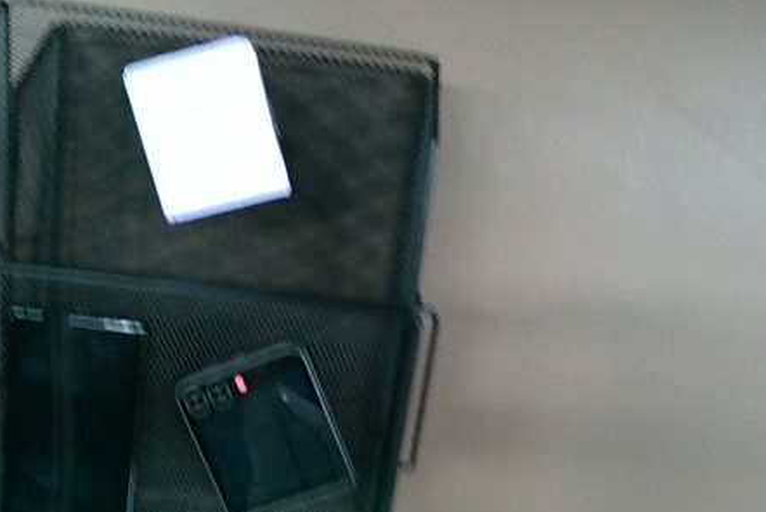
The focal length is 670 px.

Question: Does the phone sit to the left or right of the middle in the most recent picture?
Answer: left

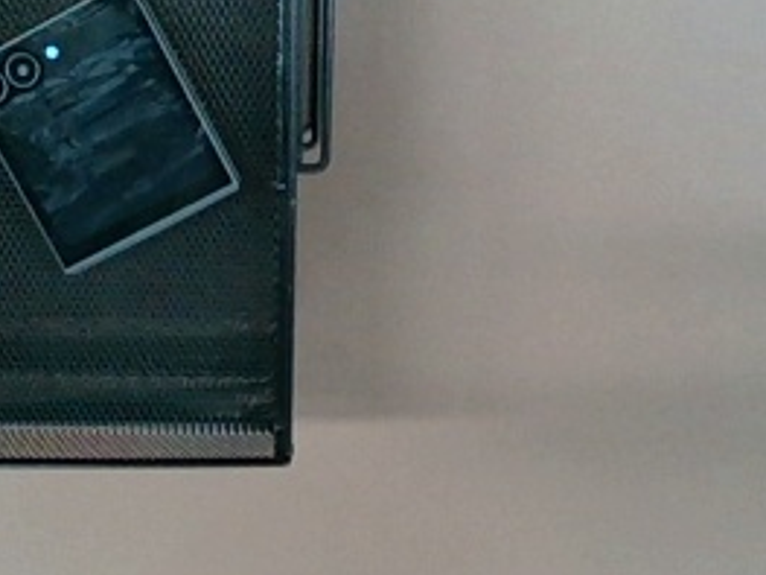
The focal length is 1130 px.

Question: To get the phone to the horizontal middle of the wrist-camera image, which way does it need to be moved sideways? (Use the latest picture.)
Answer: right

